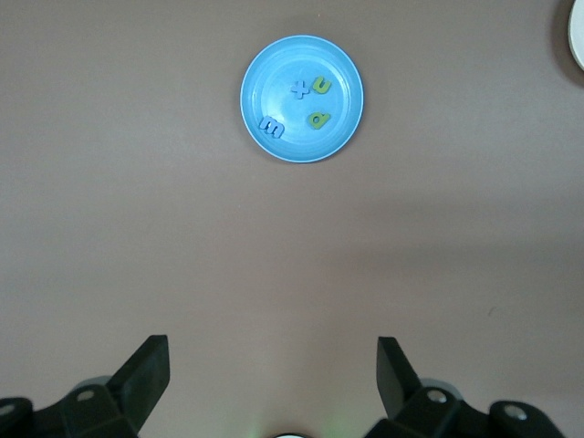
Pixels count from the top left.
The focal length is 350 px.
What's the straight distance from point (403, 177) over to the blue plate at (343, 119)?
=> 14.5 cm
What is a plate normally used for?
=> A plate is normally used for holding or serving food.
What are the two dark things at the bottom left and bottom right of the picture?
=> They are the black fingers of the gripper.
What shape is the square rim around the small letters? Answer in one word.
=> Round
